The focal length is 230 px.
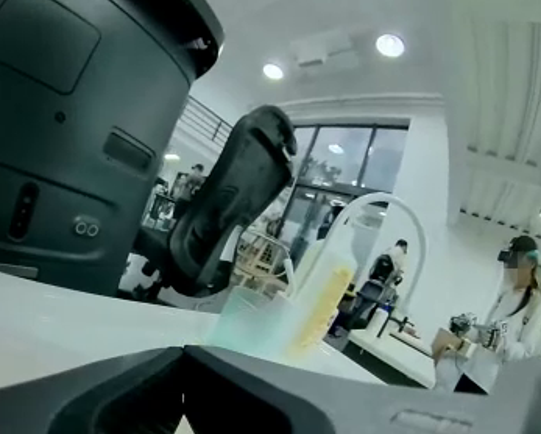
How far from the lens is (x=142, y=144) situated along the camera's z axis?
394 millimetres

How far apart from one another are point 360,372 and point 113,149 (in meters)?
0.696

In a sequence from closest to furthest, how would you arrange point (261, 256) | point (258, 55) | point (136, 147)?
point (136, 147) → point (261, 256) → point (258, 55)

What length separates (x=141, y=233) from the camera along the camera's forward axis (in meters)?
0.844

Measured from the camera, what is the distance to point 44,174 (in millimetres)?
236

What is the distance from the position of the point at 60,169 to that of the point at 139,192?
0.177 meters

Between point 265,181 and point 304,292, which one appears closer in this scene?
point 304,292

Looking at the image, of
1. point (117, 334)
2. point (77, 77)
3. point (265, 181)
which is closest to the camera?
point (117, 334)

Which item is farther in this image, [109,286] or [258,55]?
[258,55]

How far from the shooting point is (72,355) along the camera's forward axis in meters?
0.141

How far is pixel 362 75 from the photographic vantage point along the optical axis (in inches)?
186.68

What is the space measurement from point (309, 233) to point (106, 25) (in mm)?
5294

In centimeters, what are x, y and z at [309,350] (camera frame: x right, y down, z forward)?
(9.1, 26.1, 45.2)

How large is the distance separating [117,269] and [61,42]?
451 mm

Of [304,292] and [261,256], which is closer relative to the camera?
[304,292]

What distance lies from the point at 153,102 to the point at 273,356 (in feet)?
1.693

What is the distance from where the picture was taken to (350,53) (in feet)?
14.354

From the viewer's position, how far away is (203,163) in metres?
5.807

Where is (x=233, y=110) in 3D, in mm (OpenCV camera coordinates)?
(-891, -2950, 6216)

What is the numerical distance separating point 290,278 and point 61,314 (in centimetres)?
31.3

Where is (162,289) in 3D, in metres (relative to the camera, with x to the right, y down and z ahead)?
(-0.498, 0.355, 1.013)

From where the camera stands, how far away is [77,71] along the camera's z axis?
0.236 metres

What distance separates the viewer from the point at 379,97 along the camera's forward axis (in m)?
4.902
